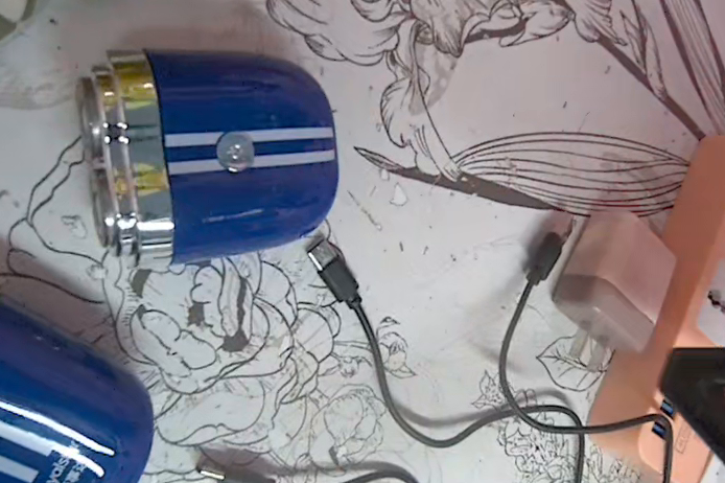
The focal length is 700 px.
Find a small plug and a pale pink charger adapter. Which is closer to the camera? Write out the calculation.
Small plug: at (324, 254), depth ~ 24.9 cm
Pale pink charger adapter: at (616, 276), depth ~ 29.5 cm
Depths: 24.9 < 29.5
Answer: small plug
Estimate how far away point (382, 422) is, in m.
0.266
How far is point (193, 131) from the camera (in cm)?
19.1
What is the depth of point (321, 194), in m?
0.219
